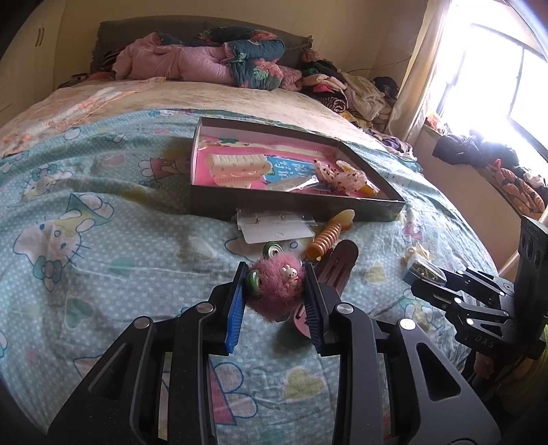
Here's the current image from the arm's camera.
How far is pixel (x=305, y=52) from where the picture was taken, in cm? The depth is 159.6 centimeters.
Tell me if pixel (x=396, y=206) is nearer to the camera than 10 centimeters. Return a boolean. false
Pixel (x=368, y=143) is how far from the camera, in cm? About 71.8 centimeters.
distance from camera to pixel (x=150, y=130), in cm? It's roughly 31.9 centimeters from the lens.
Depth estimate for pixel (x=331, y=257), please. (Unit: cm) Somewhere near 18.7 centimeters.
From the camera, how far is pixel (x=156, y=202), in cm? Roughly 19.1 centimeters.
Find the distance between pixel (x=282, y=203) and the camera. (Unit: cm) That's 20.8 centimeters.
